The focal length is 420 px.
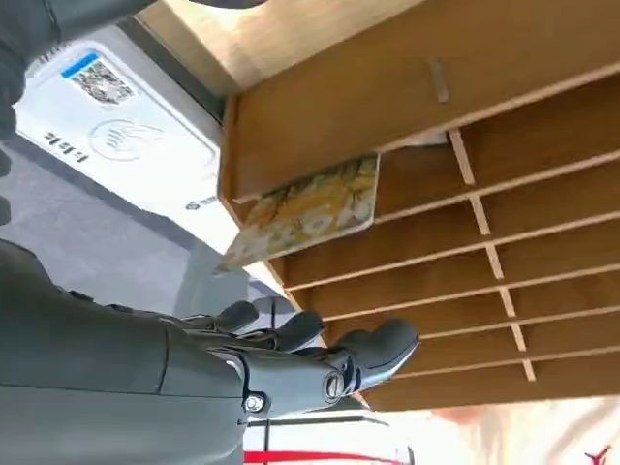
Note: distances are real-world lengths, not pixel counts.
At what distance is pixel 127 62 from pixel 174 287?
234.6cm

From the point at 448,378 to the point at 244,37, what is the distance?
0.711 ft

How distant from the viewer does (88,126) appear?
0.203 metres

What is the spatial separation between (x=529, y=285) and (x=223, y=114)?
0.172 meters

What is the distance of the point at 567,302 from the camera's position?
7.74 inches

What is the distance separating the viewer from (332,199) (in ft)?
0.472

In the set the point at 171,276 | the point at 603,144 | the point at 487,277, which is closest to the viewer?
the point at 603,144

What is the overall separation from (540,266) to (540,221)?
2.6cm

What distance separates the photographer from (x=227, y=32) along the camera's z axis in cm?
19.4

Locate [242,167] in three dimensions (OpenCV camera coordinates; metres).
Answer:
(-0.032, -0.031, 0.195)

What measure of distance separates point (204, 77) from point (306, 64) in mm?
53

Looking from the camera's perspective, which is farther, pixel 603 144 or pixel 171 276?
pixel 171 276

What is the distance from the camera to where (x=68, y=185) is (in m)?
1.512

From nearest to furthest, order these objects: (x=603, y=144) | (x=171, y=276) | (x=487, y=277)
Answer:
(x=603, y=144) < (x=487, y=277) < (x=171, y=276)

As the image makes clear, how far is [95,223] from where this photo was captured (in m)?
1.740

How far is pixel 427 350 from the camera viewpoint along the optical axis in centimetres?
23.8

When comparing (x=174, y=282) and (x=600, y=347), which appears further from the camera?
(x=174, y=282)

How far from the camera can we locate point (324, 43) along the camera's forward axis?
202 mm

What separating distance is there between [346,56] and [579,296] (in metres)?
0.153

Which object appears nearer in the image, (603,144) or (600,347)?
(603,144)

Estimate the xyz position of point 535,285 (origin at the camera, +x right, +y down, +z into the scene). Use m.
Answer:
(0.108, 0.025, 0.206)

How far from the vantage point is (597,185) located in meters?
0.168

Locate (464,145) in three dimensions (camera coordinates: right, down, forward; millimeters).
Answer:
(64, -36, 176)
